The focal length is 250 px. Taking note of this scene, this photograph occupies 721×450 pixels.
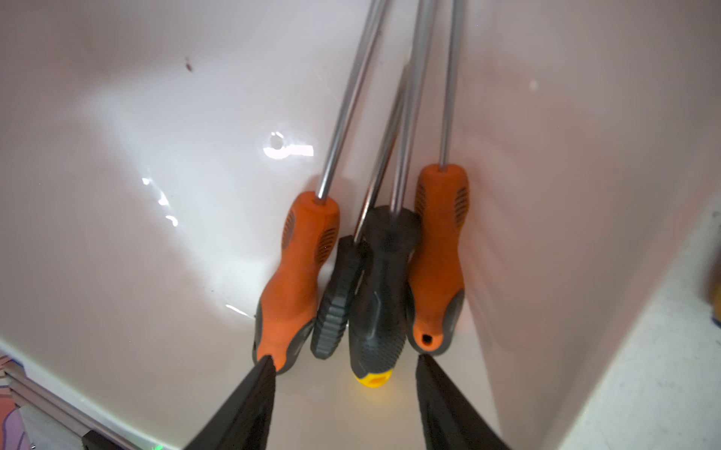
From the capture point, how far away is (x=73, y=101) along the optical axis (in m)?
0.084

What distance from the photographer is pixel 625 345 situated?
0.113 m

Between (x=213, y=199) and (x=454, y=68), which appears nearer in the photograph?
(x=454, y=68)

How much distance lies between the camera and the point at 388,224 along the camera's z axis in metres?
0.097

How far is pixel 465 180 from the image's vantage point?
93mm

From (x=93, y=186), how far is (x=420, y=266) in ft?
0.415

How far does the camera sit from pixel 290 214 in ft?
0.337

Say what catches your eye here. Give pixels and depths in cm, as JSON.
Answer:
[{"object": "yellow cap", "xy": [375, 380], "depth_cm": 12.1}]

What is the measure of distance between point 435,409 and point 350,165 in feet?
0.274

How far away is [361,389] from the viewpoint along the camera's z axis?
131 millimetres

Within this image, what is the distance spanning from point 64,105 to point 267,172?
66 millimetres

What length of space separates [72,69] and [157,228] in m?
0.056

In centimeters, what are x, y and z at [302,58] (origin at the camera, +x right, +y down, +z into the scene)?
(-1.7, -5.3, 8.6)

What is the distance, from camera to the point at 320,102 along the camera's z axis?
0.093 meters

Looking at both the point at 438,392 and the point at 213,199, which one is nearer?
the point at 438,392

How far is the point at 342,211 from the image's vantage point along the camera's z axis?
0.110m

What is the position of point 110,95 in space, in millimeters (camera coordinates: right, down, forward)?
(-85, -43, 89)

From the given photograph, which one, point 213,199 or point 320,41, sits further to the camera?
point 213,199
